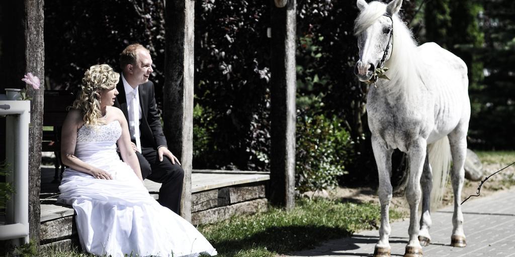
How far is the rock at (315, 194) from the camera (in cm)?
1842.2
